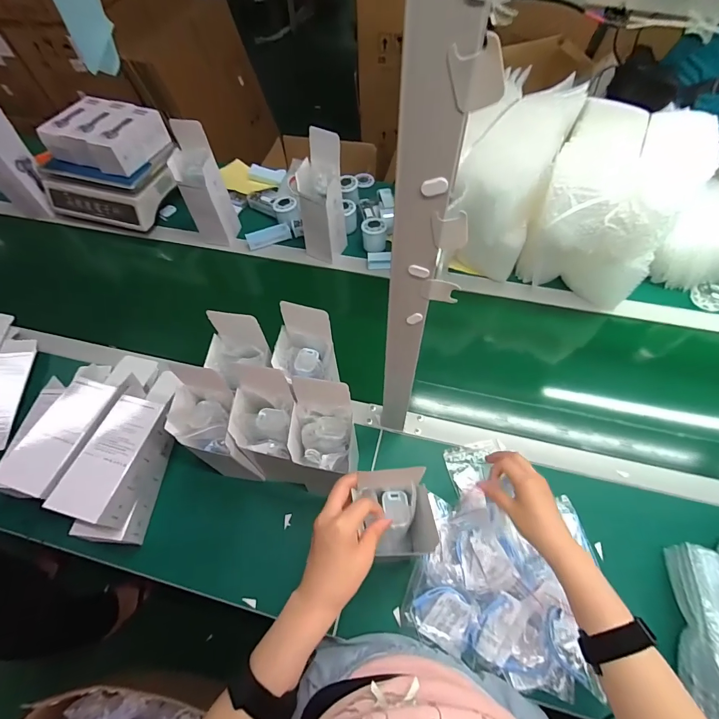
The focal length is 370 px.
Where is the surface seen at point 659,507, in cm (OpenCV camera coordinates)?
(43.3, 21.4, 53.8)

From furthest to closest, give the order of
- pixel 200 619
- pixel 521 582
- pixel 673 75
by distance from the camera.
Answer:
pixel 200 619, pixel 673 75, pixel 521 582

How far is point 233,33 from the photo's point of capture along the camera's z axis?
5.983 feet

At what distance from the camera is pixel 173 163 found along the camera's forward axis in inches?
29.67

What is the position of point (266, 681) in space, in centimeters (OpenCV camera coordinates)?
(-7.9, 27.1, 31.3)

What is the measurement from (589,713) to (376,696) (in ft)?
1.02

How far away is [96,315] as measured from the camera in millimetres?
1207

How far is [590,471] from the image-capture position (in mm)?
600

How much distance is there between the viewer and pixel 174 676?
3.306 ft

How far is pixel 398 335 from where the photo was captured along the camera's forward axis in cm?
40.1

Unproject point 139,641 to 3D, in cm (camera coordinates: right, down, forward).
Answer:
(-62.1, 79.4, 104.8)

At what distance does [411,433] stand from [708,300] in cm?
66.2

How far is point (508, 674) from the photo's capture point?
1.499 ft

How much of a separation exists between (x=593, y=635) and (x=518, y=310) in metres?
0.64

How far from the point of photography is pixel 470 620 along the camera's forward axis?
47.4 cm

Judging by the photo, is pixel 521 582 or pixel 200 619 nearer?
pixel 521 582

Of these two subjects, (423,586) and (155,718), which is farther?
(155,718)

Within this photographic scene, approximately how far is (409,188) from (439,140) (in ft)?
0.12

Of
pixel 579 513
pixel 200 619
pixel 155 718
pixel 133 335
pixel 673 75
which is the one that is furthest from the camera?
pixel 133 335

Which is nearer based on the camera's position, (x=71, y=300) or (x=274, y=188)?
(x=274, y=188)

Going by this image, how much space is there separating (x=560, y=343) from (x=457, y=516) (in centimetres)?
53.7

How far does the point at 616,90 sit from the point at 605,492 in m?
1.03

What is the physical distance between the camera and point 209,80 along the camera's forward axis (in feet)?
6.02
